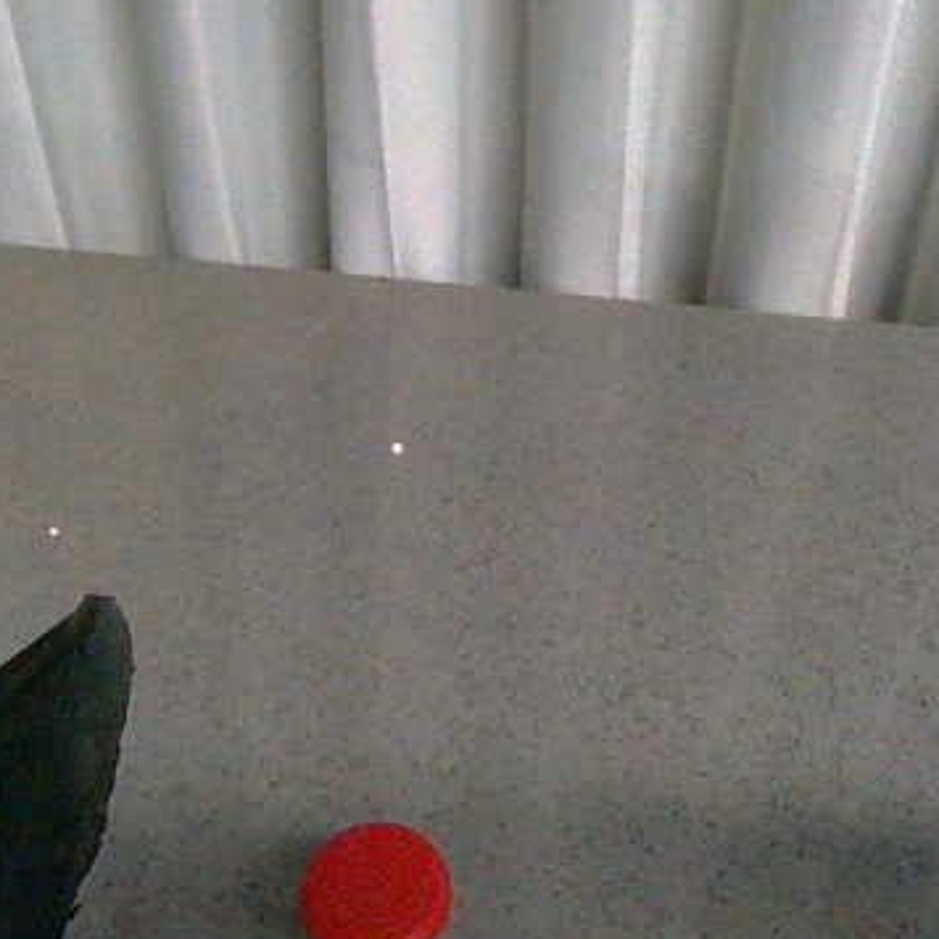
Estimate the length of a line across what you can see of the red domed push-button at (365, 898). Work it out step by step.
Real size ≈ 3.8 cm
Endpoints: (302, 898), (452, 898)
Size in pixels = 452 − 302 = 150 px
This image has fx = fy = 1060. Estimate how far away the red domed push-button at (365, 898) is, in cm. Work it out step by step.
Distance from the camera = focal length × real size / size in pixels = 1060 × 3.8 / 150 = 26.9 cm
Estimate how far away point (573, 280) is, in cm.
70.3
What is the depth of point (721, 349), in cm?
67.1
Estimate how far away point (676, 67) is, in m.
0.638
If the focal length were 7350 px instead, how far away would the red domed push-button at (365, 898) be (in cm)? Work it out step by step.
Distance from the camera = focal length × real size / size in pixels = 7350 × 3.8 / 150 = 186.2 cm
